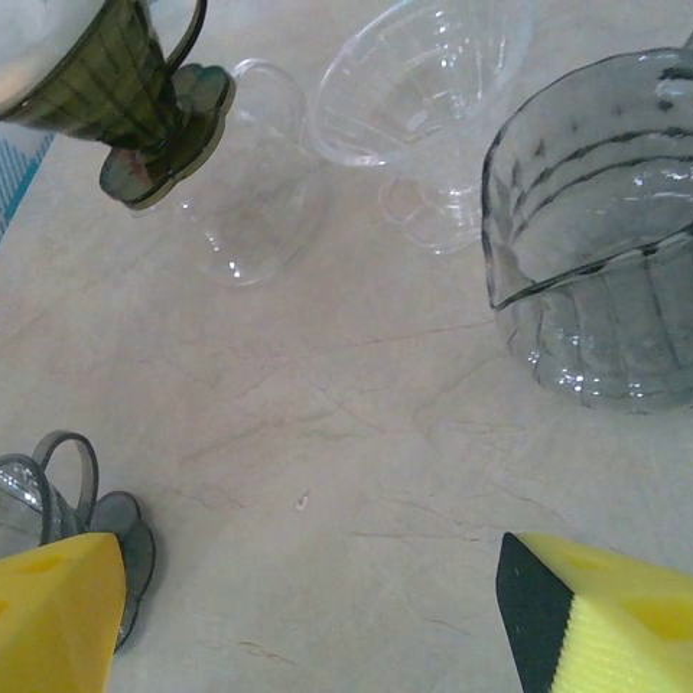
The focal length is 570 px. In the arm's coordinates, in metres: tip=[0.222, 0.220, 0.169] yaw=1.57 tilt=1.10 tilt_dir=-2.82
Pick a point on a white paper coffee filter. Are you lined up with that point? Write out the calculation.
White paper coffee filter: pixel (13, 42)
Where the gripper would land if it went straight down: (536, 632)
Offset right in the image: about -0.131 m
Offset up in the image: about 0.226 m
Image right, in the arm's axes = (cos(yaw), sin(yaw)) = (cos(1.57), sin(1.57)) = (0.001, 1.000)
Image up, in the arm's axes = (-sin(yaw), cos(yaw)) = (-1.000, 0.001)
Move = offset right * image right + offset up * image up = -0.131 * (0.001, 1.000) + 0.226 * (-1.000, 0.001) = (-0.226, -0.131) m
Goal = tip + move = (0.222, 0.220) + (-0.226, -0.131) = (-0.004, 0.089) m
Distance to move = sqrt((-0.226)^2 + (-0.131)^2) = 0.261 m
Lined up (within 0.02 m)? 0.261 >= 0.02, so no
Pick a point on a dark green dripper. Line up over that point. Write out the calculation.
Dark green dripper: pixel (116, 80)
Where the gripper would land if it went straight down: (536, 632)
Offset right in the image: about -0.101 m
Offset up in the image: about 0.217 m
Image right, in the arm's axes = (cos(yaw), sin(yaw)) = (cos(1.57), sin(1.57)) = (0.001, 1.000)
Image up, in the arm's axes = (-sin(yaw), cos(yaw)) = (-1.000, 0.001)
Move = offset right * image right + offset up * image up = -0.101 * (0.001, 1.000) + 0.217 * (-1.000, 0.001) = (-0.217, -0.101) m
Goal = tip + move = (0.222, 0.220) + (-0.217, -0.101) = (0.005, 0.119) m
Distance to move = sqrt((-0.217)^2 + (-0.101)^2) = 0.239 m
Lined up before moving (within 0.02 m)? 0.239 >= 0.02, so no
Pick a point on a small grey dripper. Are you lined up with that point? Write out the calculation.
Small grey dripper: pixel (6, 513)
Where the gripper would land if it went straight down: (536, 632)
Offset right in the image: about -0.262 m
Offset up in the image: about 0.069 m
Image right, in the arm's axes = (cos(yaw), sin(yaw)) = (cos(1.57), sin(1.57)) = (0.001, 1.000)
Image up, in the arm's axes = (-sin(yaw), cos(yaw)) = (-1.000, 0.001)
Move = offset right * image right + offset up * image up = -0.262 * (0.001, 1.000) + 0.069 * (-1.000, 0.001) = (-0.069, -0.262) m
Goal = tip + move = (0.222, 0.220) + (-0.069, -0.262) = (0.153, -0.042) m
Distance to move = sqrt((-0.069)^2 + (-0.262)^2) = 0.271 m
Lined up (within 0.02 m)? 0.271 >= 0.02, so no
